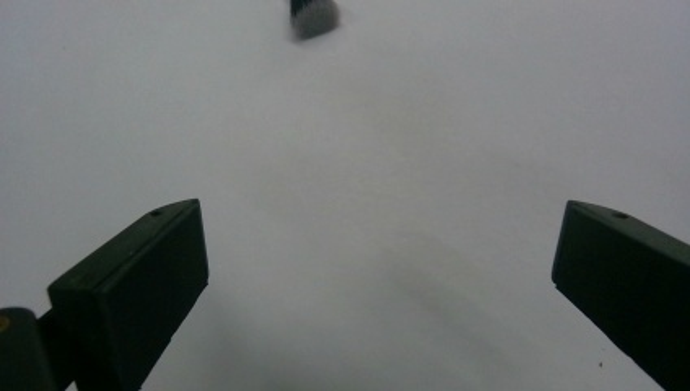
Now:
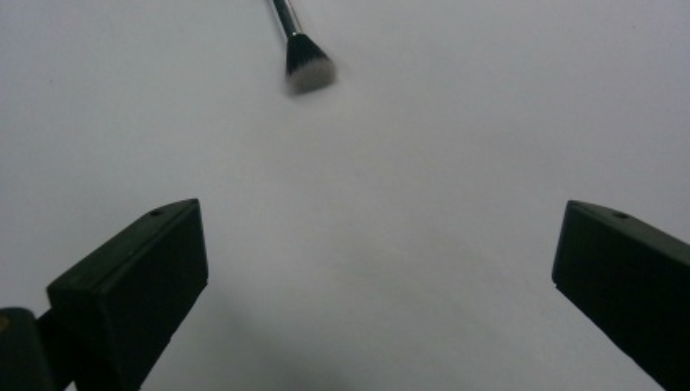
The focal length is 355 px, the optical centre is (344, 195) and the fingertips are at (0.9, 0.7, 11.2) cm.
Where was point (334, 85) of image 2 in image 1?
[338, 30]
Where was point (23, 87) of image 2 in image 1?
[37, 53]
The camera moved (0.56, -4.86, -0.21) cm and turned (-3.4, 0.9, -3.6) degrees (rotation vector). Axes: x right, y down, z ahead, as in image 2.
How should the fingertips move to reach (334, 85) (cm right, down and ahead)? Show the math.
Match in image 1: (338, 30)
Lens distortion: small
Without the rotation = (338, 30) rotated by (3.4, -0.9, 3.6) degrees = (344, 3)
Disparity in y = 3 − 85 = -82 px
Pixels from centre = 3 − 195 = -192 px
Depth = (focal length × move down − pixels from centre × move ahead) / disparity = (355 × (-4.86) − (-192) × (-0.21)) / (-82) = (-1725.3 − 40.32) / (-82) = -1765.62 / (-82) = 21.5 cm
Right of the camera = (x − centre x) × depth / focal length = (334 − 344) × 21.5 / 355 = -0.6 cm
Down from the camera = (y − centre y) × depth / focal length = (85 − 195) × 21.5 / 355 = -6.7 cm
Offset = (right, down, depth) − fingertips = (-0.6, -6.7, 21.5) − (0.9, 0.7, 11.2) = (-1.5, -7.4, 10.3) cm
If I closed now, would that point be between the fingertips? no
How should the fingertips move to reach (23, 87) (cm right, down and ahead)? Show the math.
Match in image 1: (37, 53)
Lens distortion: small
Without the rotation = (37, 53) rotated by (3.4, -0.9, 3.6) degrees = (29, 6)
Disparity in y = 6 − 87 = -81 px
Pixels from centre = 6 − 195 = -189 px
Depth = (focal length × move down − pixels from centre × move ahead) / disparity = (355 × (-4.86) − (-189) × (-0.21)) / (-81) = (-1725.3 − 39.69) / (-81) = -1764.99 / (-81) = 21.8 cm
Right of the camera ≈ -19.9 cm
Down from the camera ≈ -6.7 cm
Offset = (right, down, depth) − fingertips = (-19.9, -6.7, 21.8) − (0.9, 0.7, 11.2) = (-20.8, -7.4, 10.6) cm
If I closed now, would that point be between the fingertips? no
